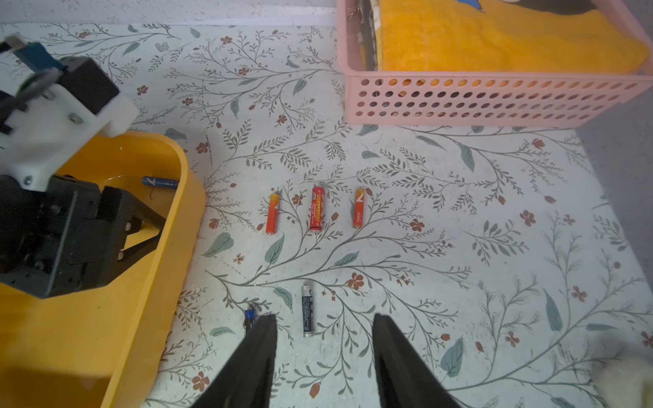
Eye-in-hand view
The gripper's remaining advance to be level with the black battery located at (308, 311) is 3.5 inches.
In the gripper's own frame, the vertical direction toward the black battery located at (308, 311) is down.
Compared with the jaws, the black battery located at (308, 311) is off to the left.
